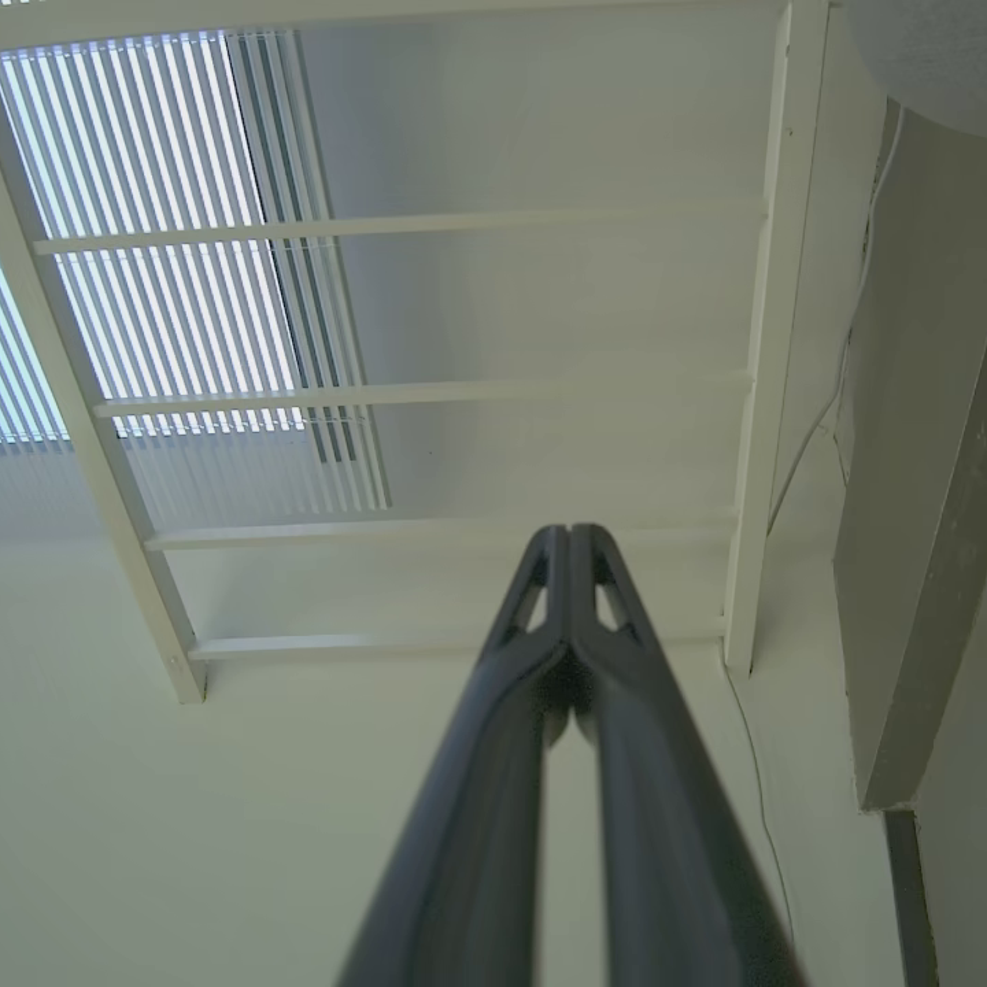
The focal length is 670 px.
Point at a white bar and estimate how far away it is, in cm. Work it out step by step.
Position in the image: (710, 207)
Edges: (33, 245), (764, 207)
Size in pixels = sqrt((764 - 33)^2 + (245 - 207)^2) = 732 px
Real size: about 82.5 cm
Depth = focal length * real size / size in pixels = 670 * 82.5 / 732 = 75.5 cm
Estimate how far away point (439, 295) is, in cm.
100.5
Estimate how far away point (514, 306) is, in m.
1.018
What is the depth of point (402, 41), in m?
0.844
